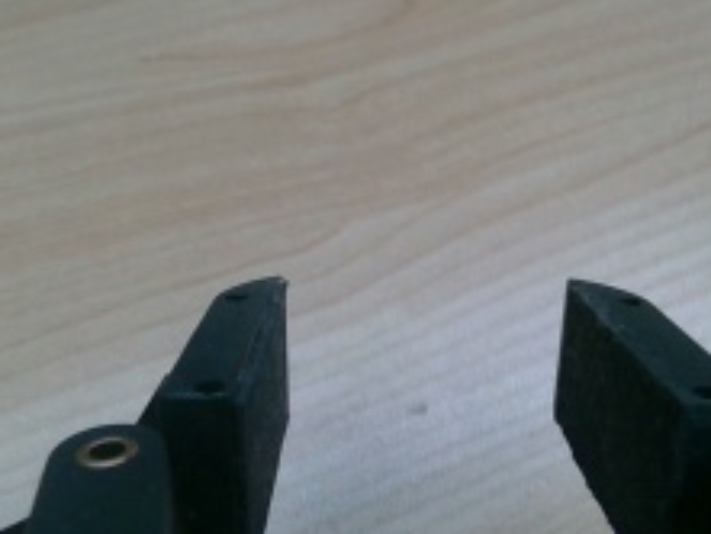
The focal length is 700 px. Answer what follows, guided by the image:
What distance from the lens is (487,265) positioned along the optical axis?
0.592ft

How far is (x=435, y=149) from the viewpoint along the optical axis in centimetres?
20.8

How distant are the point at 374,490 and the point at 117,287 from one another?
3.25 inches

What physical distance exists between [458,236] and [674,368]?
111mm

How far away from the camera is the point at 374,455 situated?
0.486 feet

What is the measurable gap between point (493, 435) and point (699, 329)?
0.197 ft

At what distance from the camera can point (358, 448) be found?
0.488 feet

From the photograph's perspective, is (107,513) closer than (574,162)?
Yes

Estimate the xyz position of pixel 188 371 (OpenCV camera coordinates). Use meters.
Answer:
(-0.019, 0.012, 0.079)

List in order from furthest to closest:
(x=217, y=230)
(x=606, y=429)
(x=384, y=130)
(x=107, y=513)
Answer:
(x=384, y=130) → (x=217, y=230) → (x=606, y=429) → (x=107, y=513)

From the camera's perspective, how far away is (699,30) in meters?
0.246

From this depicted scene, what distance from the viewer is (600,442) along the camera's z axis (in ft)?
0.296

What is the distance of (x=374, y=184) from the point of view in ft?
0.651

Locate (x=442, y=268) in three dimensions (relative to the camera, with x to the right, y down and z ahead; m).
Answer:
(0.022, 0.001, 0.180)

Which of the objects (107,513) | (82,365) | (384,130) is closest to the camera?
(107,513)

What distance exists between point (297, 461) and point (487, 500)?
0.132ft

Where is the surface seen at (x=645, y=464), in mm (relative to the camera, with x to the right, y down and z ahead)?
(33, 23, 78)

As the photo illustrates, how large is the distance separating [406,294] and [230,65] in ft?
0.355

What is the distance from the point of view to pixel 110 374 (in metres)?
0.160

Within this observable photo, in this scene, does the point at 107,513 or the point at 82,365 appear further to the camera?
the point at 82,365

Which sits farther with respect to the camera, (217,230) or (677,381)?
(217,230)

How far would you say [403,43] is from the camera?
0.790 feet

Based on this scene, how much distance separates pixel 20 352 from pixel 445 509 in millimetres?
104
